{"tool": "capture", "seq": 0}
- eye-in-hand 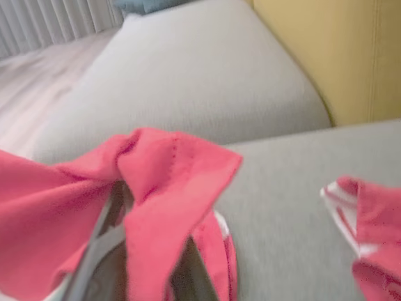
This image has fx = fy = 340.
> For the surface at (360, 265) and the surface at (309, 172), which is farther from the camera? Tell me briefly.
The surface at (309, 172), I'd say.
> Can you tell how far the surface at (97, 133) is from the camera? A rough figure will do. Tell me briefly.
About 613 millimetres from the camera.
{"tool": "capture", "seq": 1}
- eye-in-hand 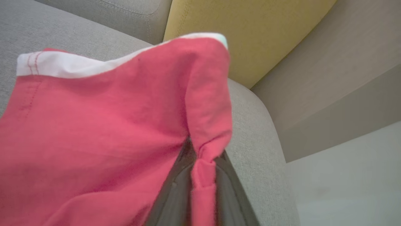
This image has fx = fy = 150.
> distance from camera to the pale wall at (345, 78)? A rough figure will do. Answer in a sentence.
It's 292 millimetres away.
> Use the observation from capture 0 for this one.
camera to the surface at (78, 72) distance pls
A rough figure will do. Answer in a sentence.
Its depth is about 2369 millimetres.
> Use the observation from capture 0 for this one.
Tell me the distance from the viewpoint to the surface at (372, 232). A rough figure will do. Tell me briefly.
About 244 millimetres from the camera.
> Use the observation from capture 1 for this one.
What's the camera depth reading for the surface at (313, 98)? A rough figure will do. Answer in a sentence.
I'd say 343 millimetres.
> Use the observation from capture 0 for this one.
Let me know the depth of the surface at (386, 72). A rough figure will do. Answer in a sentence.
It's about 504 millimetres away.
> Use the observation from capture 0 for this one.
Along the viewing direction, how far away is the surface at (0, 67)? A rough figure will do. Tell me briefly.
3238 millimetres, roughly.
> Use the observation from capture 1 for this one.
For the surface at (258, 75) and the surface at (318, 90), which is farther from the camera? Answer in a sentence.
That would be the surface at (258, 75).
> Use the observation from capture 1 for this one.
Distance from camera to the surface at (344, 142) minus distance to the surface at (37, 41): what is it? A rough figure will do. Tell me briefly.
Looks like 274 millimetres.
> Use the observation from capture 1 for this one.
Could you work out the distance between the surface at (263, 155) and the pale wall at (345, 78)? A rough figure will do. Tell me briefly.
Somewhere around 221 millimetres.
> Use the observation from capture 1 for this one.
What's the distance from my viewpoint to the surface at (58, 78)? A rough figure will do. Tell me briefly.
Roughly 134 millimetres.
